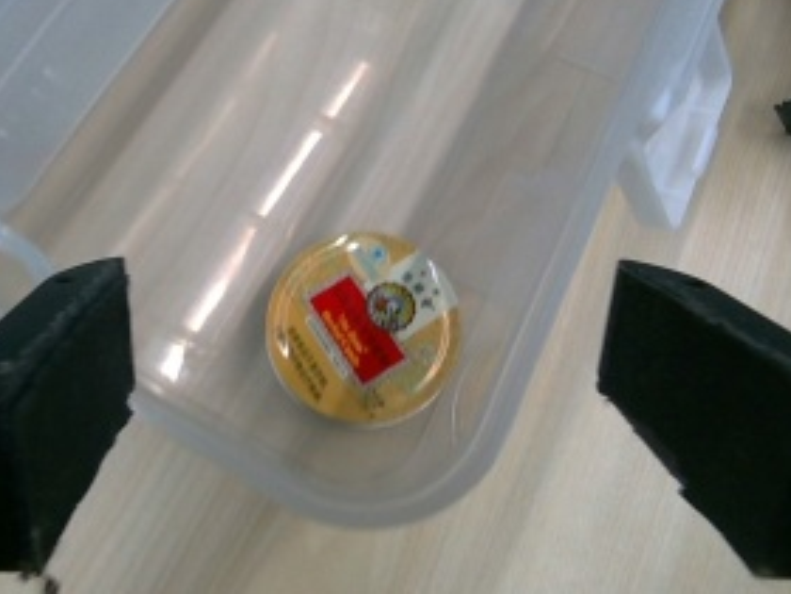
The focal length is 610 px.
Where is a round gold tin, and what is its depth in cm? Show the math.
Location: (365, 329)
Endpoints: (266, 328), (459, 328)
Size in pixels = 459 - 266 = 193 px
Actual size ≈ 6.8 cm
Distance from the camera = focal length * actual size / size in pixels = 610 * 6.8 / 193 = 21.5 cm
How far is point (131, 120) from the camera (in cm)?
28.4
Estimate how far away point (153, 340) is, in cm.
24.8
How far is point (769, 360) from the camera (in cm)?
6.7
